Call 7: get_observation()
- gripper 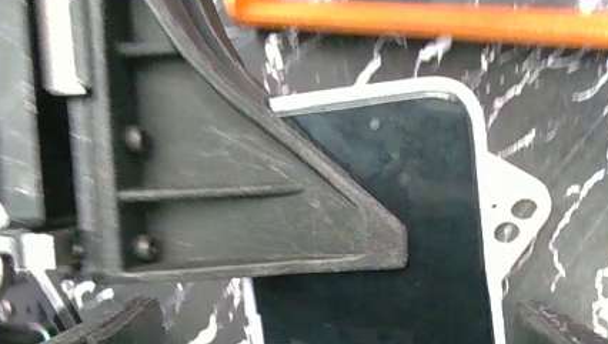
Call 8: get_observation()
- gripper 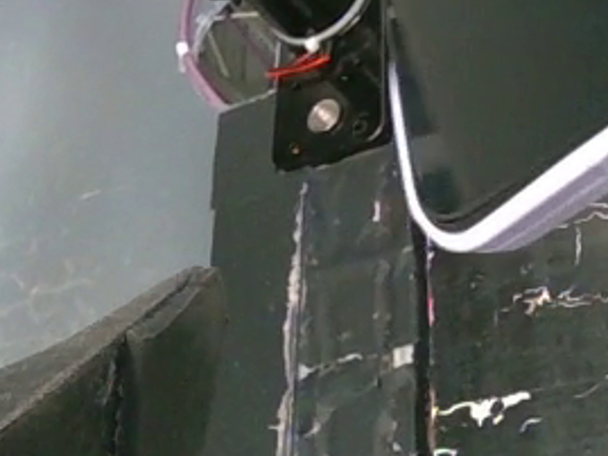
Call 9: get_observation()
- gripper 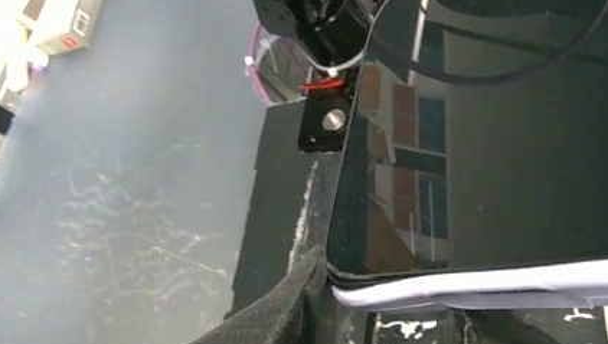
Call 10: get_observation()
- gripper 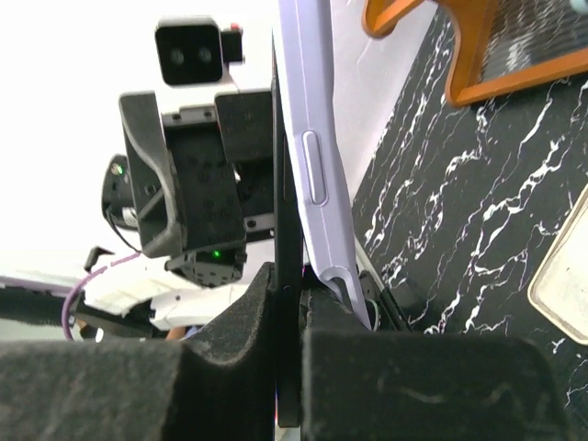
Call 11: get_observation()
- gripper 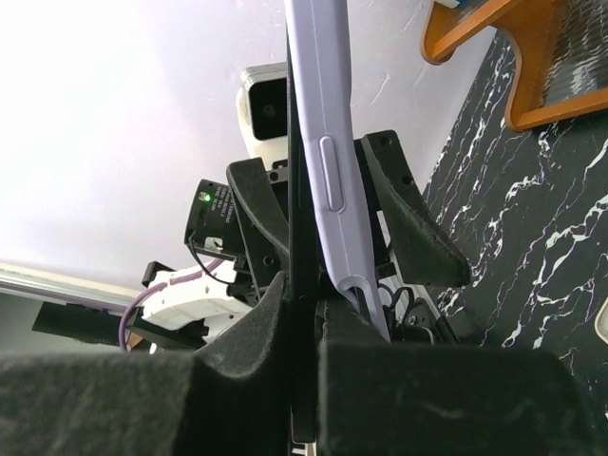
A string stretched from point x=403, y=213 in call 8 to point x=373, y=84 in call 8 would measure 81 millimeters.
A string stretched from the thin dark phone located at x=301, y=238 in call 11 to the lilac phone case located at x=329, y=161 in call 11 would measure 22 millimeters.
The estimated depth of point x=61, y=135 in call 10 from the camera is 694 millimeters.
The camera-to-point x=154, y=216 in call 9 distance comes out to 581 millimeters.
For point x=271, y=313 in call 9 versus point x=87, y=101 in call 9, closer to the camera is point x=271, y=313 in call 9.
